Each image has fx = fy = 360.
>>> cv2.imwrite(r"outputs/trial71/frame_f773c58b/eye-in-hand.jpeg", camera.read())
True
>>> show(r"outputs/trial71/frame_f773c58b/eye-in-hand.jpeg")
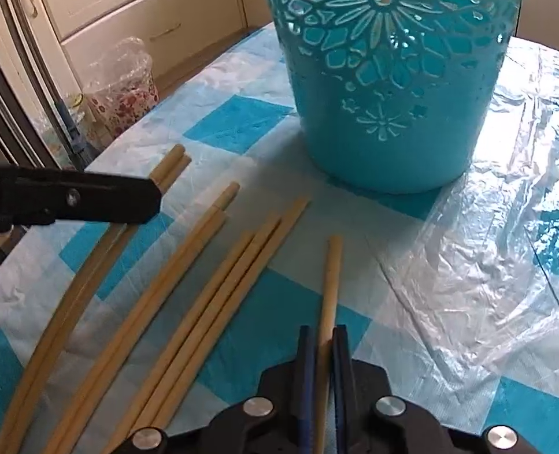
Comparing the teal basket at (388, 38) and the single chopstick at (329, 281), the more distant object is the single chopstick.
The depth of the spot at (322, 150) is 17.3 cm.
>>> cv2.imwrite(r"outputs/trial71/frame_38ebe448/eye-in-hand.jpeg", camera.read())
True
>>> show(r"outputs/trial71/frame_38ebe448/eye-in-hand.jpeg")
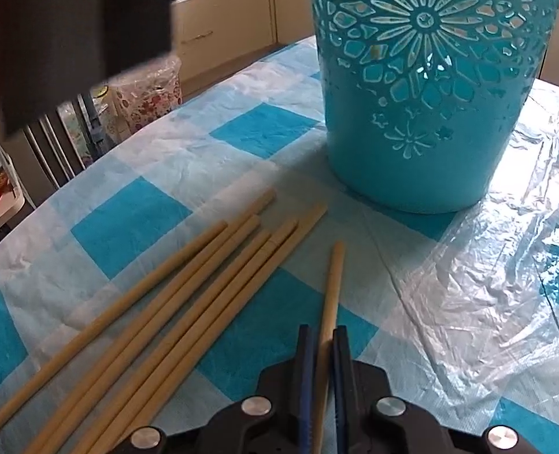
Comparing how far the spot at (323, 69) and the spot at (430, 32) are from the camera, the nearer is the spot at (430, 32).
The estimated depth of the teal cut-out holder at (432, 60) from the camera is 10.8 cm.
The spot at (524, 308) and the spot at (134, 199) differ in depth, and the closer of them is the spot at (524, 308).
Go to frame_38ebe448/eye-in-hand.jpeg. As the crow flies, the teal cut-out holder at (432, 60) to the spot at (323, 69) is 5.9 cm.
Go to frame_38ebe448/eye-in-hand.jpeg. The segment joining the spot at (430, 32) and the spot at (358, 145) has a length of 6.8 cm.
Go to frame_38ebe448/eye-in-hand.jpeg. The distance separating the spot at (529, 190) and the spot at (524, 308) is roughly 8.8 cm.
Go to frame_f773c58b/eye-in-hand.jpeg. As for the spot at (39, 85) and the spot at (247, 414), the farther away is the spot at (39, 85).
